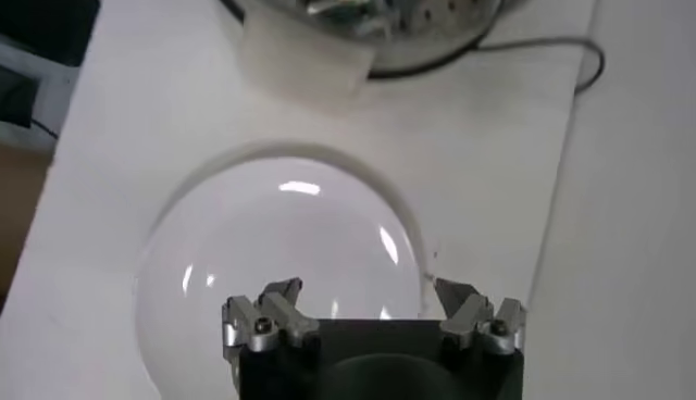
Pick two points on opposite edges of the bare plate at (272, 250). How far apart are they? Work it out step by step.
Real span ≈ 29.9 cm
Edges: (136, 319), (394, 214)
Span in the image = √((394 - 136)² + (319 - 214)²) = 279 px
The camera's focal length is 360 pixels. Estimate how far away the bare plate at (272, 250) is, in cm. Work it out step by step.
Distance from the camera = focal length · real span / span in the image = 360 · 29.9 / 279 = 38.6 cm
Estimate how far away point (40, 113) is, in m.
0.809
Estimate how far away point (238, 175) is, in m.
0.386
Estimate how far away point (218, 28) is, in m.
0.408
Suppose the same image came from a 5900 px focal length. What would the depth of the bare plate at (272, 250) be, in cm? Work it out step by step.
Distance from the camera = focal length · real span / span in the image = 5900 · 29.9 / 279 = 632.3 cm
